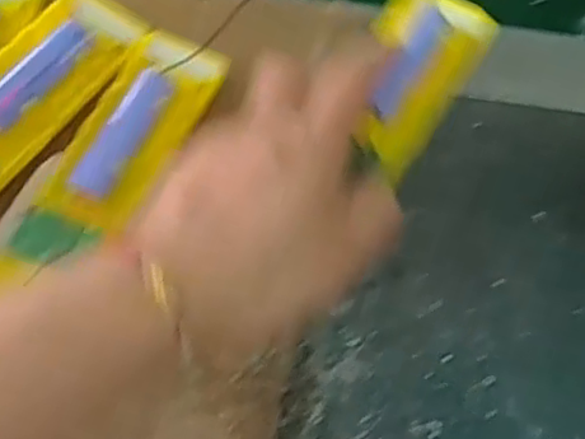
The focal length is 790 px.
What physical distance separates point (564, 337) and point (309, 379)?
0.117 metres

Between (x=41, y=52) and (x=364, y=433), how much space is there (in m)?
0.221

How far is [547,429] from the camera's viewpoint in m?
0.335

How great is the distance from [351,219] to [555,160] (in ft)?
0.449

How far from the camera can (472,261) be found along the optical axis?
362mm

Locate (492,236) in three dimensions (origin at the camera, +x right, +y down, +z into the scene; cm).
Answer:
(9.6, 0.8, 36.4)

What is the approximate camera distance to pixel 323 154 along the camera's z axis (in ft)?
0.944

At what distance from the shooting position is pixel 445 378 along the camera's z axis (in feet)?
1.142

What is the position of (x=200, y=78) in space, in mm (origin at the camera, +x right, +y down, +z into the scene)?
(-41, -67, 380)

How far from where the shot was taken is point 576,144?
0.362 m

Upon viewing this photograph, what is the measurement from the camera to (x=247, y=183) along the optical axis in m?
0.279

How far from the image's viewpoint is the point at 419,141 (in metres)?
0.333

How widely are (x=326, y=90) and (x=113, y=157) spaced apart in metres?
0.112

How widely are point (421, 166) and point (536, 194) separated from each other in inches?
2.25

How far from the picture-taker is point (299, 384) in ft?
1.159

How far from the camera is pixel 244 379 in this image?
0.352 metres

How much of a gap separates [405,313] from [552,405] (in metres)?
0.077

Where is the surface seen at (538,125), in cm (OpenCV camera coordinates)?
(12.0, -4.6, 37.0)
